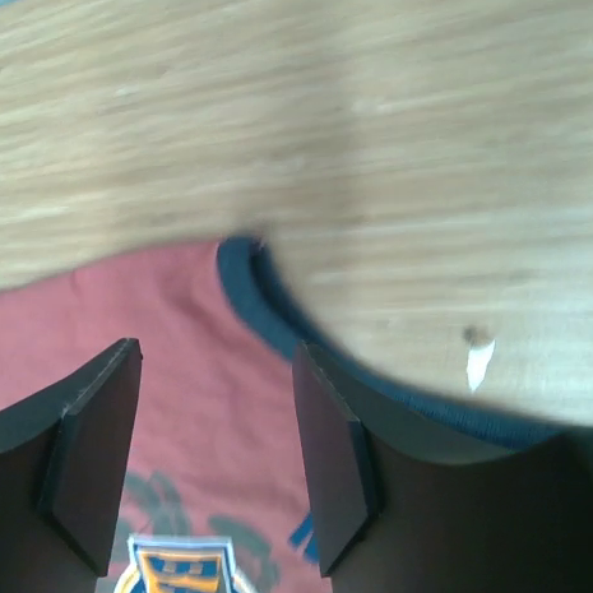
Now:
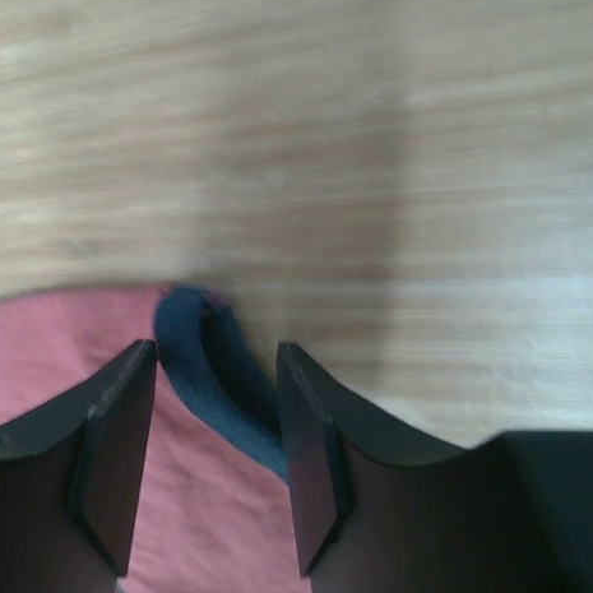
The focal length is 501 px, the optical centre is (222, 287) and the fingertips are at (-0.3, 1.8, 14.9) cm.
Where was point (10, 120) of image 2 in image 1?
[116, 133]
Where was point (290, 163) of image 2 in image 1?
[307, 151]
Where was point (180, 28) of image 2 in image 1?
[236, 70]
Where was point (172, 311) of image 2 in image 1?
[229, 252]
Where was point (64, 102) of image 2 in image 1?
[155, 120]
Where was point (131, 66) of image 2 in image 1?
[203, 95]
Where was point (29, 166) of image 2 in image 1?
[126, 163]
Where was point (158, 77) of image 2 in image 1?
[221, 101]
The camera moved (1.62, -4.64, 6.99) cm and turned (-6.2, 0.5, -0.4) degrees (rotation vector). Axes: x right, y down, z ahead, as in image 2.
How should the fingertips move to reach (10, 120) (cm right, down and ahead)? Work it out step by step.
Same point in image 1: (116, 133)
Lens distortion: small
Corrected for the turn = (116, 133) rotated by (6.2, -0.5, 0.4) degrees = (108, 70)
Parallax in x = 108 - 10 = 98 px
Pixels from centre = 108 - 222 = -114 px
Depth = (focal length · move right - pixels from centre · move ahead) / parallax = (501 · 1.62 - (-114) · 6.99) / 98 = (811.62 - (-796.86)) / 98 = 1608.48 / 98 = 16.4 cm
Right of the camera = (x - centre x) · depth / focal length = (10 - 222) · 16.4 / 501 = -6.9 cm
Down from the camera = (y - centre y) · depth / focal length = (120 - 287) · 16.4 / 501 = -5.5 cm
From the fingertips = (right, down, depth) - fingertips = (-6.9, -5.5, 16.4) - (-0.3, 1.8, 14.9) = (-6.6, -7.3, 1.5) cm
Between the fingers? no
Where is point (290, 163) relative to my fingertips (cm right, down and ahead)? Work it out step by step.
Same point in image 1: (307, 151)
Lens distortion: small
Corrected for the turn = (307, 151) rotated by (6.2, -0.5, 0.4) degrees = (307, 92)
Parallax in y = 92 - 163 = -71 px
Pixels from centre = 92 - 287 = -195 px
Depth = (focal length · move down - pixels from centre · move ahead) / parallax = (501 · (-4.64) - (-195) · 6.99) / (-71) = (-2324.64 - (-1363.05)) / (-71) = -961.59 / (-71) = 13.5 cm
Right of the camera = (x - centre x) · depth / focal length = (290 - 222) · 13.5 / 501 = 1.8 cm
Down from the camera = (y - centre y) · depth / focal length = (163 - 287) · 13.5 / 501 = -3.3 cm
From the fingertips = (right, down, depth) - fingertips = (1.8, -3.3, 13.5) - (-0.3, 1.8, 14.9) = (2.1, -5.1, -1.4) cm
Between the fingers? no
